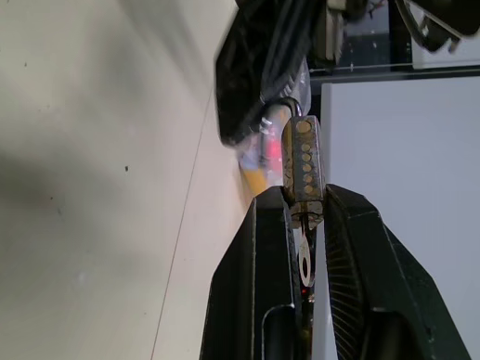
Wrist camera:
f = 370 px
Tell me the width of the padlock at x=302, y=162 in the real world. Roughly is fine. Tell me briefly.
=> The padlock at x=302, y=162 has a width of 1 centimetre.
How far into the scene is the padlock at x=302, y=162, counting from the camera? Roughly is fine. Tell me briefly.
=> The z-distance from the camera to the padlock at x=302, y=162 is 10 centimetres.
